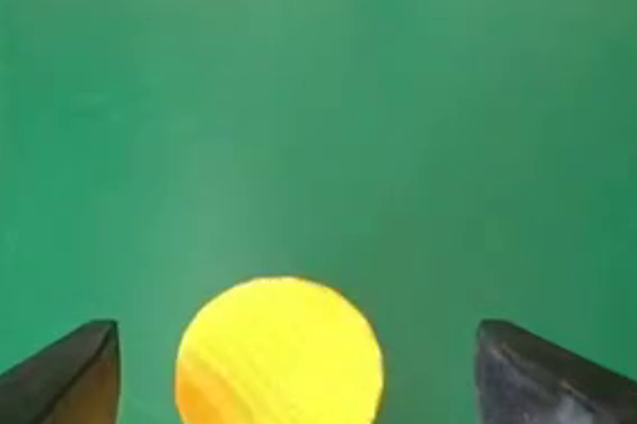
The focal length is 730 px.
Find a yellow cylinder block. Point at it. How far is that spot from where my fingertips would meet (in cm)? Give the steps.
Where the fingertips would meet: pixel (305, 357), depth ~ 11.0 cm
Yellow cylinder block: pixel (279, 398), depth ~ 9.6 cm
Forward = object depth - fingertip depth = 9.6 - 11.0 = -1.4 cm
Right of the fingertips ~ -0.5 cm
Down from the fingertips ~ 0.3 cm
Distance = sqrt(forward**2 + right**2 + down**2) = sqrt((-1.4)**2 + (-0.5)**2 + 0.3**2) = 1.5 cm
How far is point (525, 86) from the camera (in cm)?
19.5
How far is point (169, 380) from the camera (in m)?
0.161
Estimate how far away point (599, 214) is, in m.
0.176
